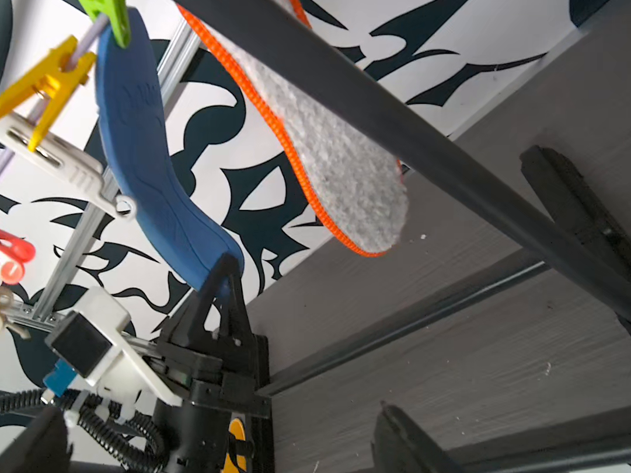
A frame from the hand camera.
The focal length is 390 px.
- How much extra distance from the camera does the point at (456, 312) have compared with the point at (546, 241)? Use inches. Digits only.
= 9.7
- From the camera's point of view, which is nearer: the point at (181, 367) or the point at (386, 449)?
= point at (386, 449)
- I need the actual distance from the point at (546, 241) to the point at (456, 312), not the on-screen one. Use inches. Digits only.
= 10.3
- If I'm looking through this camera, how far away is the point at (10, 31)? Use inches. Digits only.
= 16.1
- So how far away from us is the point at (356, 37) in this picture? Use inches. Digits only.
= 20.5
- Give me the depth of the point at (448, 370). Use inches. Digits only.
= 20.9
